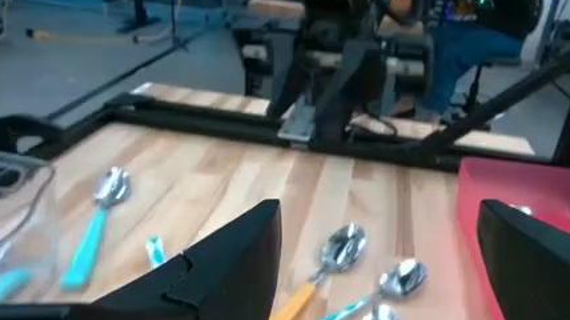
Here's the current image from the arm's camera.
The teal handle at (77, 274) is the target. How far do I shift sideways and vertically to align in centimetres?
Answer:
left: 25.3 centimetres; down: 19.1 centimetres
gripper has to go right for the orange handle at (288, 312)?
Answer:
no
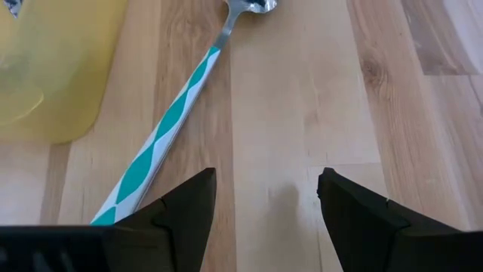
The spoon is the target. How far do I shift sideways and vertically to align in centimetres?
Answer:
left: 7.1 centimetres; down: 1.7 centimetres
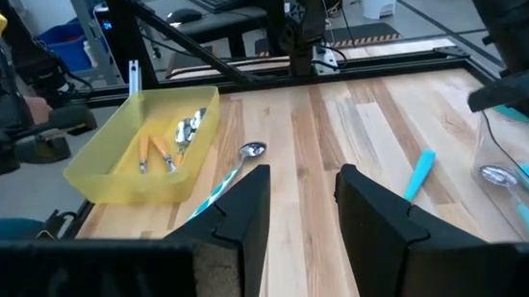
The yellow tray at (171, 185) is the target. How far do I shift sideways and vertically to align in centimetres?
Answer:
left: 15.6 centimetres; down: 18.1 centimetres
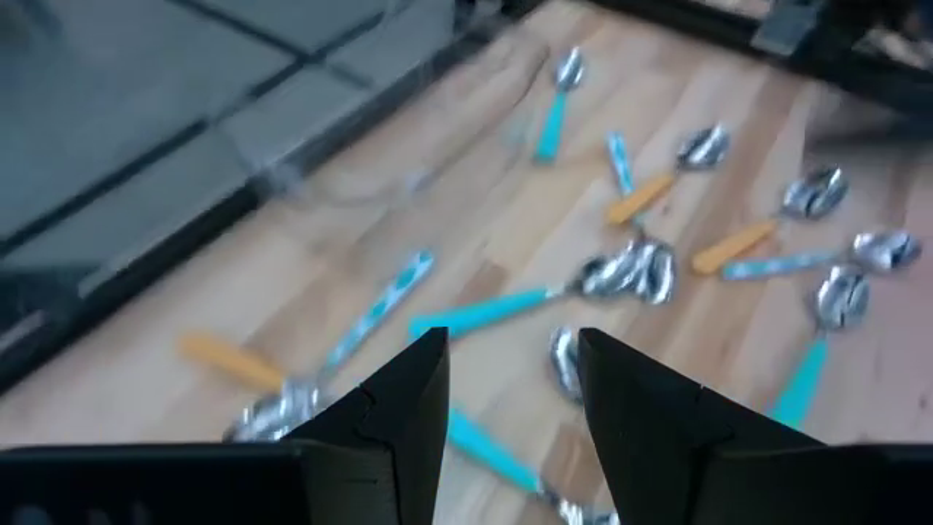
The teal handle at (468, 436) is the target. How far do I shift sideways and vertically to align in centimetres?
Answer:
left: 1.2 centimetres; down: 15.4 centimetres
